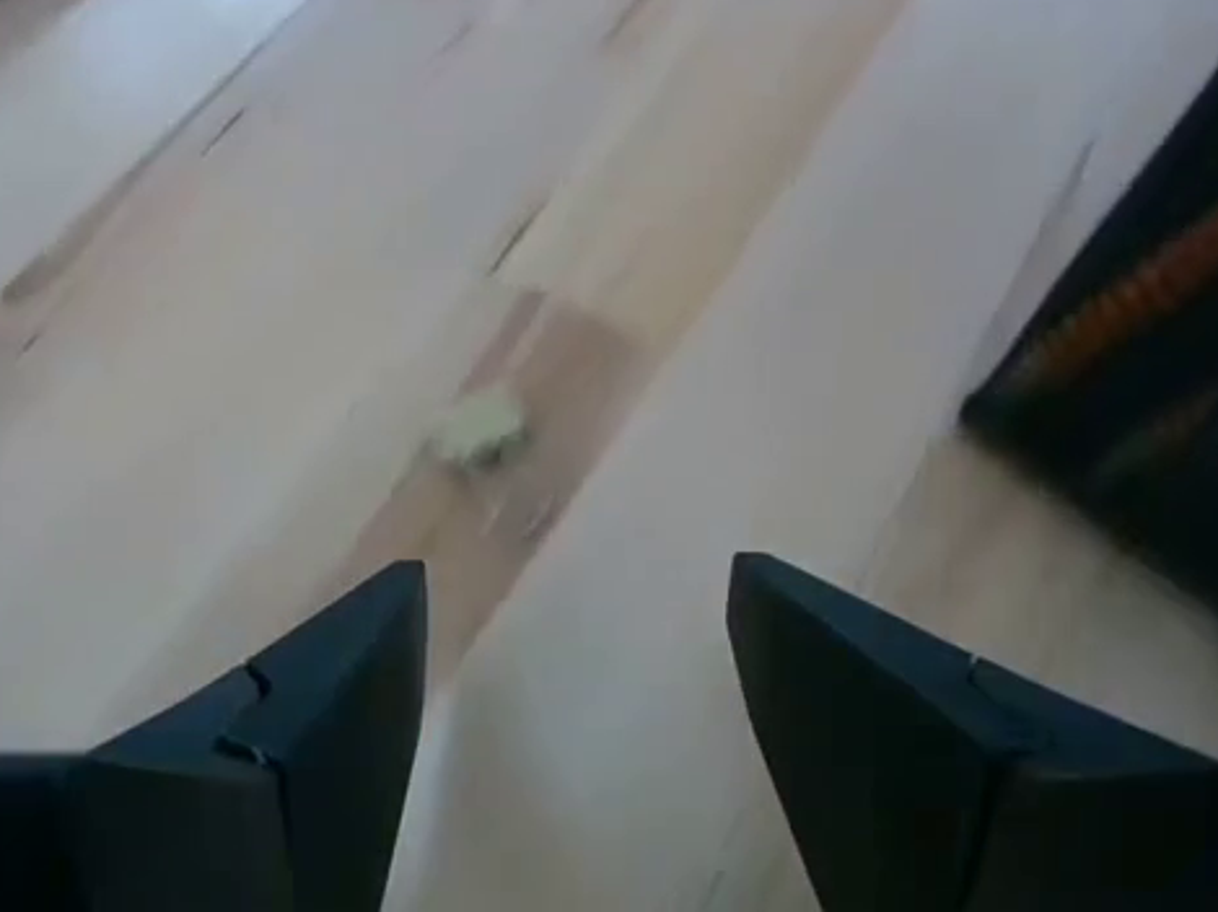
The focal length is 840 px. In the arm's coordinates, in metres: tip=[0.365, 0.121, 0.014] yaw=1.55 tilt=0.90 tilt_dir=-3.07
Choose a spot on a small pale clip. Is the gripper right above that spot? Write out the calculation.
Small pale clip: at (480, 433)
Spot straight below the gripper: (589, 643)
Offset right in the picture ≈ -0.017 m
Offset up in the picture ≈ 0.037 m
Picture right, in the arm's axes = (cos(yaw), sin(yaw)) = (cos(1.55), sin(1.55)) = (0.021, 1.000)
Picture up, in the arm's axes = (-sin(yaw), cos(yaw)) = (-1.000, 0.021)
Move = offset right × picture right + offset up × picture up = -0.017 × (0.021, 1.000) + 0.037 × (-1.000, 0.021) = (-0.037, -0.016) m
New position = tip + move = (0.365, 0.121) + (-0.037, -0.016) = (0.328, 0.105) m
Distance to move = √((-0.037)² + (-0.016)²) = 0.040 m
Lined up (within 0.02 m)? 0.040 ≥ 0.02, so no
